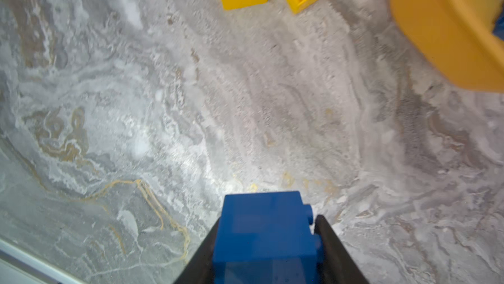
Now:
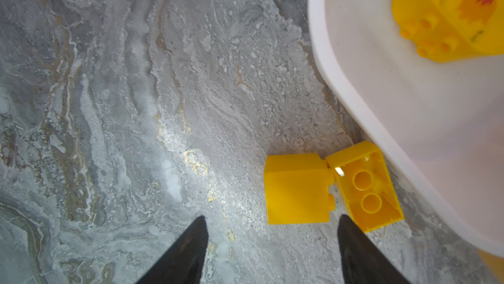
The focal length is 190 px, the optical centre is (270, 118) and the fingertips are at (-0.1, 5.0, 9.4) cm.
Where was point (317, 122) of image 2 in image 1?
out of view
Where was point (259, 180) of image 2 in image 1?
out of view
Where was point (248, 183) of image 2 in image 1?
[203, 0]
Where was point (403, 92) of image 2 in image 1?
out of view
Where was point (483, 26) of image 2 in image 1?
out of view
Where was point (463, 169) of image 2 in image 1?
out of view
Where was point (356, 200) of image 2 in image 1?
out of view
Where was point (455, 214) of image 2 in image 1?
out of view
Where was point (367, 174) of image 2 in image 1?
out of view
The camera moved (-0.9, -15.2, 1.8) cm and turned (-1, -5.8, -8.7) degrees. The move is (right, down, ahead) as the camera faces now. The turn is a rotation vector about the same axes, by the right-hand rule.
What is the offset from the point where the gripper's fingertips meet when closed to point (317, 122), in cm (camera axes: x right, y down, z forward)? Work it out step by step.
Same point in image 1: out of view, so can't triangulate
Depth by eye ≈ 14.0 cm
Right of the camera = (x - centre x) · depth / focal length = (317 - 270) · 14.0 / 190 = 3.5 cm
Down from the camera = (y - centre y) · depth / focal length = (122 - 118) · 14.0 / 190 = 0.3 cm
Offset = (right, down, depth) - fingertips = (3.5, 0.3, 14.0) - (-0.1, 5.0, 9.4) = (3.6, -4.7, 4.6) cm
Between the fingers? no
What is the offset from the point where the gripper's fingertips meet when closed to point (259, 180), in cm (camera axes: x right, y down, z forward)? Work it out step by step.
Same point in image 1: out of view, so can't triangulate
Depth by eye ≈ 14.8 cm
Right of the camera ≈ -0.9 cm
Down from the camera ≈ 4.5 cm
Offset = (right, down, depth) - fingertips = (-0.9, 4.5, 14.8) - (-0.1, 5.0, 9.4) = (-0.8, -0.5, 5.4) cm
Between the fingers? no
